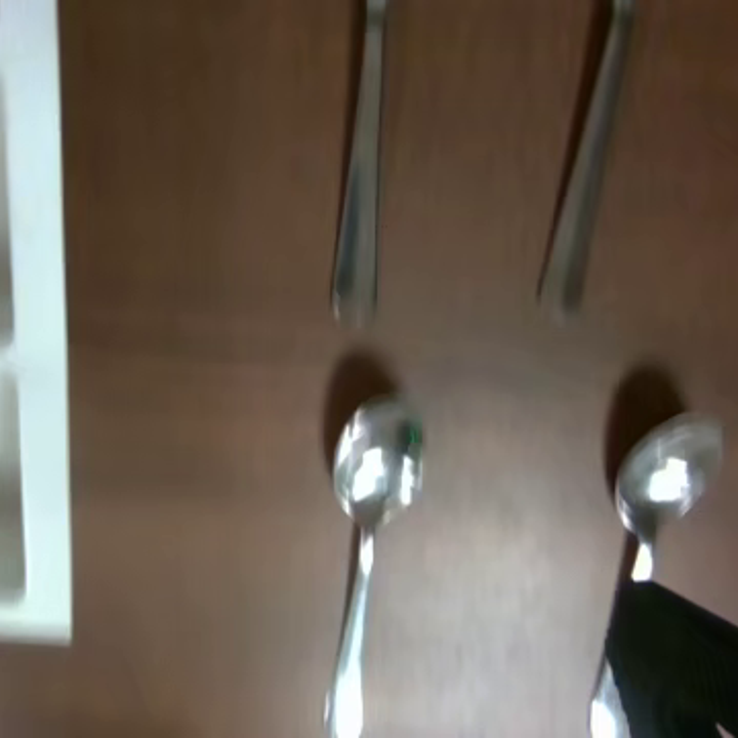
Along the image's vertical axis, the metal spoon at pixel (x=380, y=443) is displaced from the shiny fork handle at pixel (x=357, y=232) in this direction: down.
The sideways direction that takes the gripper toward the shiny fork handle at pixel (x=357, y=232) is right.
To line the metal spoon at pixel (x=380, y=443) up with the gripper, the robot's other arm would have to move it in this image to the left.
